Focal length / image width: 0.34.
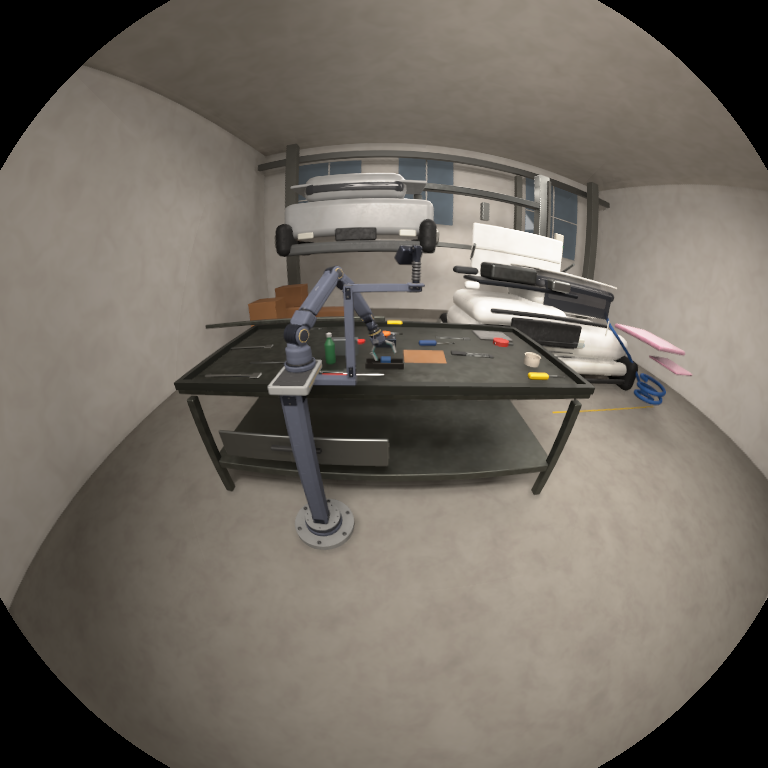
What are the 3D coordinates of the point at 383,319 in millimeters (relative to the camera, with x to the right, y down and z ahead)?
(-4, -513, 2065)

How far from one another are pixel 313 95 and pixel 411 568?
5.46 metres

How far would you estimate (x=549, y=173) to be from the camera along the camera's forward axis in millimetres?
4140

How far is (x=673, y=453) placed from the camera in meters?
1.62

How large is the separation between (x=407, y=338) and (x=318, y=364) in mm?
916

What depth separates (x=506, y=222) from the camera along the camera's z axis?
4.91m

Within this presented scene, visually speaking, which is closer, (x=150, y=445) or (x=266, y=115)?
(x=150, y=445)

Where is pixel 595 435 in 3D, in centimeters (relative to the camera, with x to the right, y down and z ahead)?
(218.6, 53.2, 209.1)

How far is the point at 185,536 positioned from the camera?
1.17 metres

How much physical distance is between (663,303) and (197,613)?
769.2 cm

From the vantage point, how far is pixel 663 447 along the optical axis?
174.1cm

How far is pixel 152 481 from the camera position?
1.49 metres

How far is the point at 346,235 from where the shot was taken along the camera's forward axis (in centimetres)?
306.1

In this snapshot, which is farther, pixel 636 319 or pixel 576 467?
pixel 636 319

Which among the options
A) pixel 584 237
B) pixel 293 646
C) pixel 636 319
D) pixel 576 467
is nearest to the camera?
pixel 293 646

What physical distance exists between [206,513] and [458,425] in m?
1.90

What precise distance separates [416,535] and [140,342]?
3.41 meters

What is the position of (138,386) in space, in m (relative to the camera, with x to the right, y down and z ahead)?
(-2.846, 0.029, 2.135)

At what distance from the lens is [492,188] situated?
178.64 inches

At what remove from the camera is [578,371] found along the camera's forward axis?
281.5 centimetres

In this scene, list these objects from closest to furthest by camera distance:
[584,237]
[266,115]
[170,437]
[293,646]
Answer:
[293,646] < [170,437] < [266,115] < [584,237]

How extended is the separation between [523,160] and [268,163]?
5700 mm
